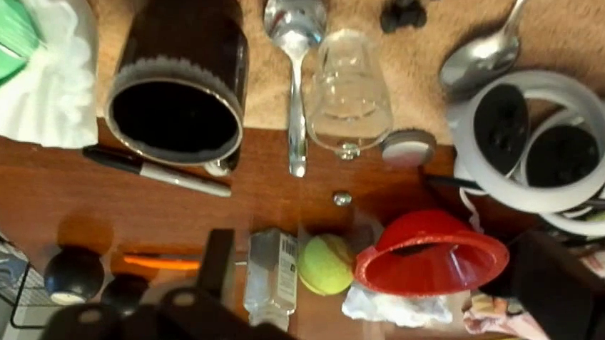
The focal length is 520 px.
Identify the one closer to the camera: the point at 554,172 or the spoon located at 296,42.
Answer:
The spoon located at 296,42.
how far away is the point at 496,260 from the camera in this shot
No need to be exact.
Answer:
About 51 cm.
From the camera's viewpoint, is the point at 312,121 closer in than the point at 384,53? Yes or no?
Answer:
No.
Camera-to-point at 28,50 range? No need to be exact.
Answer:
About 31 cm.
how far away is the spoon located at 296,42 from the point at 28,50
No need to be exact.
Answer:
About 16 cm.
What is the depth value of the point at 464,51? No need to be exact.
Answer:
About 34 cm.
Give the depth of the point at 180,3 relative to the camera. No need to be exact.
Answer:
About 28 cm.
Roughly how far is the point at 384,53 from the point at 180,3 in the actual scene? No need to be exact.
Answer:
About 13 cm.
